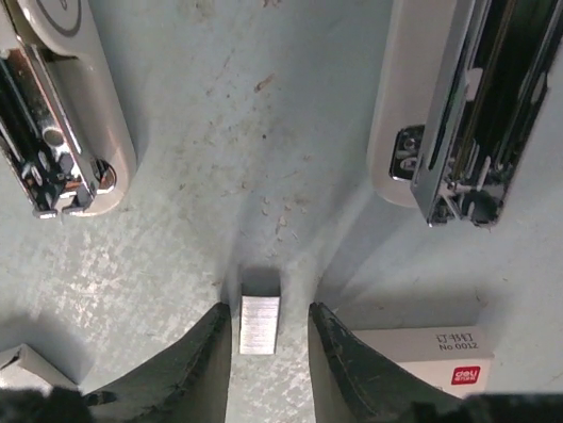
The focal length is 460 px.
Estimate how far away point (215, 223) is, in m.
0.129
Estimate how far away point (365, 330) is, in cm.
15.1
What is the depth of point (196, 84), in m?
0.105
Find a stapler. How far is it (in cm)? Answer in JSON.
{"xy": [470, 48], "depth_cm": 7.6}
